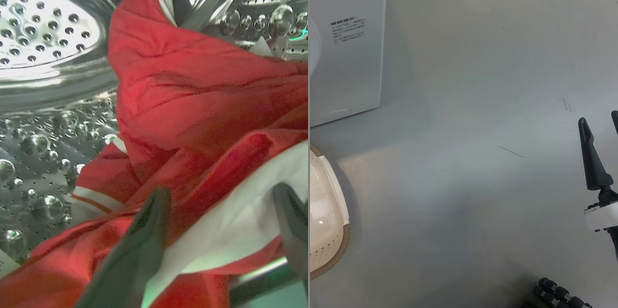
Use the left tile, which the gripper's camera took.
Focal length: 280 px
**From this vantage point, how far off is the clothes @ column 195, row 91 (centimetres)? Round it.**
It's roughly 17 centimetres from the lens.

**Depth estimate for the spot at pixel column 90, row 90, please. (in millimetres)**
Somewhere near 342 millimetres.

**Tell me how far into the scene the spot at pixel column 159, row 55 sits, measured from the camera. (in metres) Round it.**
I'd say 0.20 metres.

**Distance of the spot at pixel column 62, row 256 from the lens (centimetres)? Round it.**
Somewhere near 17 centimetres.

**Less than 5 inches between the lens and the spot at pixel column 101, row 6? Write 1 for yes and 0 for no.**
0

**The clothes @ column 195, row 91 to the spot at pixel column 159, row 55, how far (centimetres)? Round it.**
I'd say 5 centimetres.

